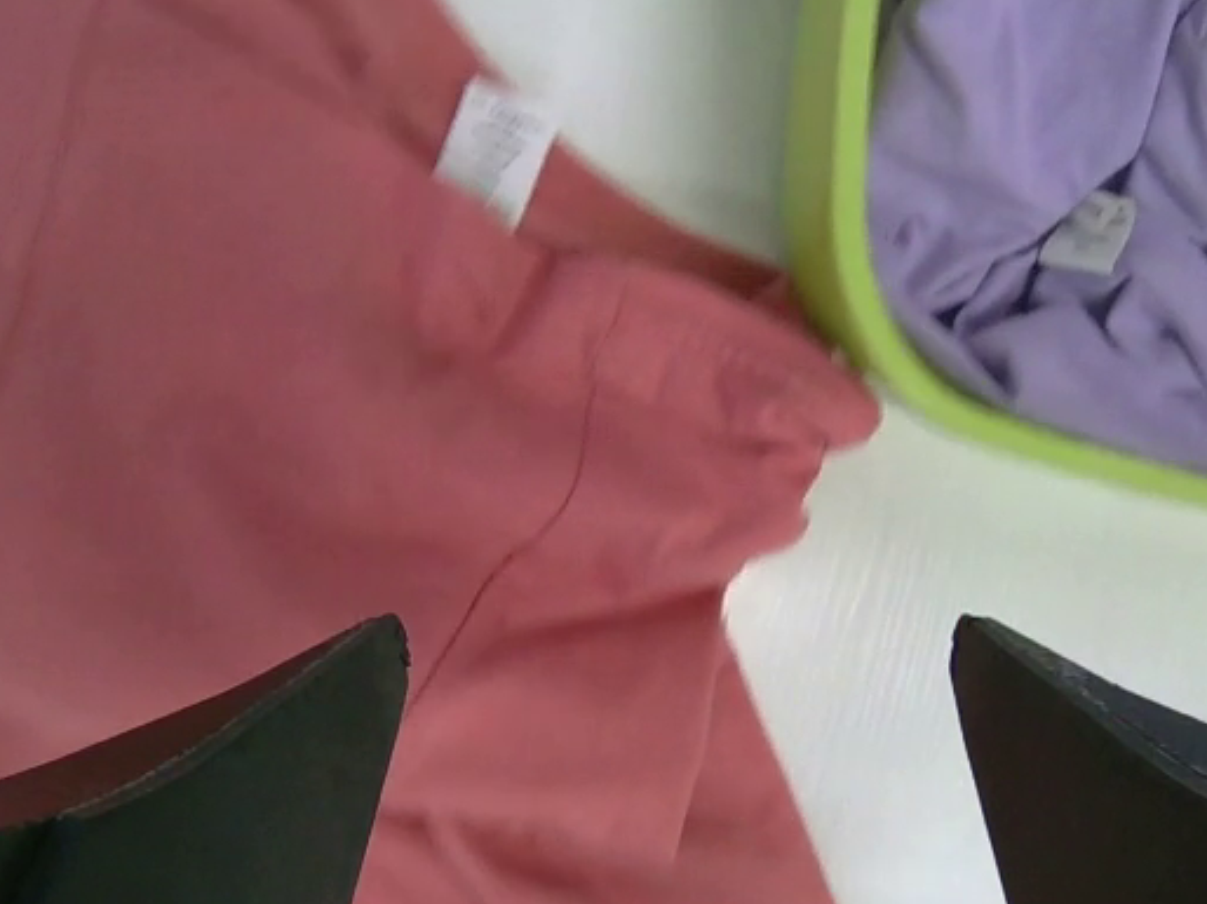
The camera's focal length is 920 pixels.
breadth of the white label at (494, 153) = 1.0 inches
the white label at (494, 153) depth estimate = 9.9 inches
